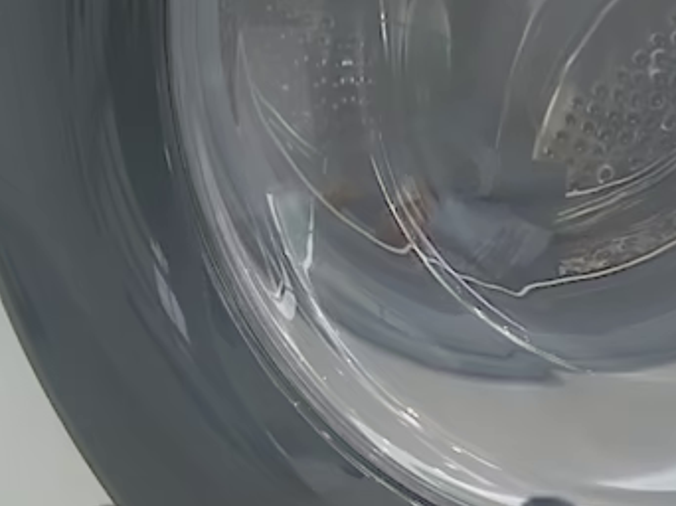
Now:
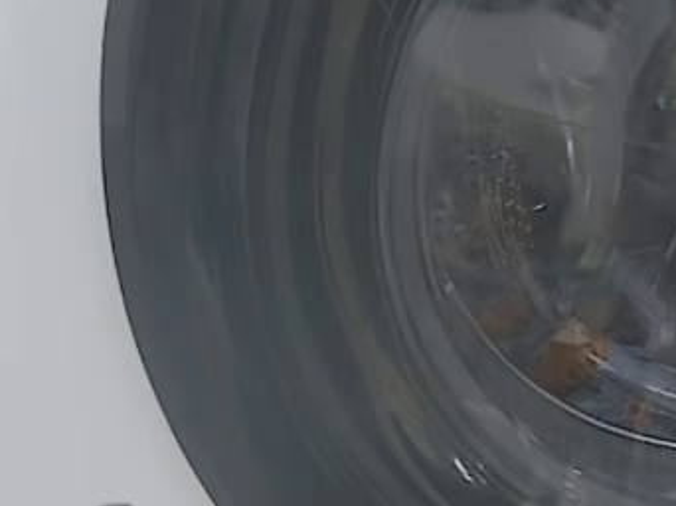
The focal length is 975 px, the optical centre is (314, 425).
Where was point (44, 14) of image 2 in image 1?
out of view
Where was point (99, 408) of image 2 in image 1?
out of view
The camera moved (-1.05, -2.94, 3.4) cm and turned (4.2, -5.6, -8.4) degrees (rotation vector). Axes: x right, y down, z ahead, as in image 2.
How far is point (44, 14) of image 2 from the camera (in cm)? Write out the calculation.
Same point in image 1: out of view, so can't triangulate
Depth by eye: about 32.7 cm
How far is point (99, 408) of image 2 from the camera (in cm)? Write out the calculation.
Same point in image 1: out of view, so can't triangulate
Depth by eye: about 40.4 cm
